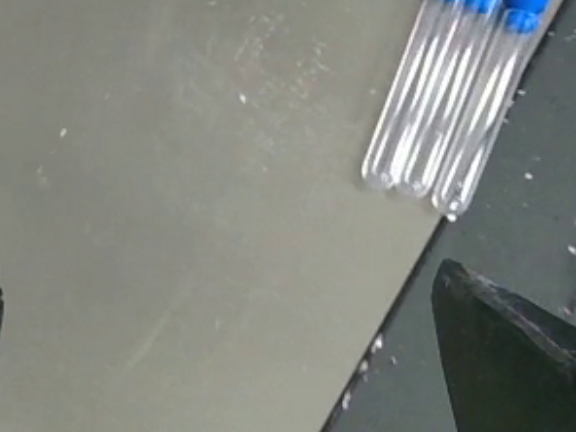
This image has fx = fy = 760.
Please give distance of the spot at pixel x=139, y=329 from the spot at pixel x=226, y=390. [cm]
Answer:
It's about 3.8 centimetres.
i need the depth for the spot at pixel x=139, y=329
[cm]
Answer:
Depth: 25.2 centimetres.
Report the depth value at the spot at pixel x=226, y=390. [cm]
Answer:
The depth is 26.4 centimetres.
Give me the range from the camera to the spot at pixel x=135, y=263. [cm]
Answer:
It's roughly 24.9 centimetres from the lens.
